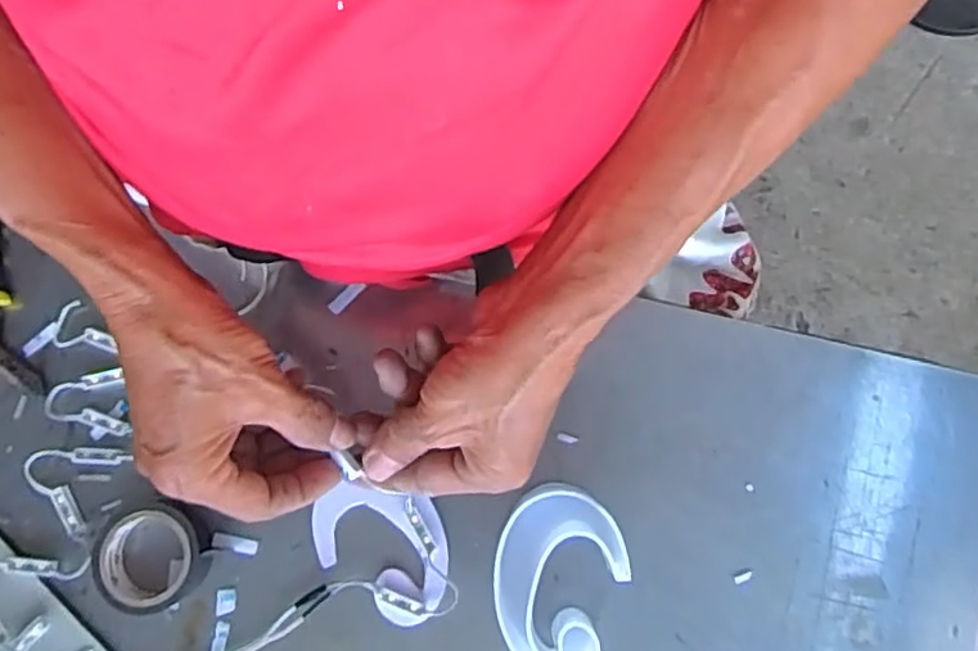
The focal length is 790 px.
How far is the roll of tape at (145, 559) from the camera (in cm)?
42.0
